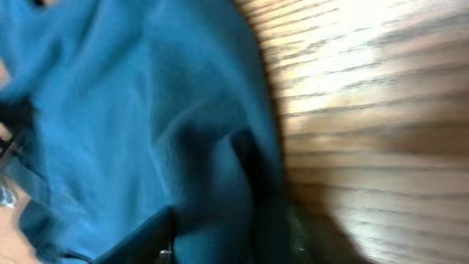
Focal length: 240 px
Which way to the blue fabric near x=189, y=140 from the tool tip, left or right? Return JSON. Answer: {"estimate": "left"}
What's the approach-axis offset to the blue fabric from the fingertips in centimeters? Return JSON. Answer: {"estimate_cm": 4.9}
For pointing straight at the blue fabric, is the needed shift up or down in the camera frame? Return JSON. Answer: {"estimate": "up"}
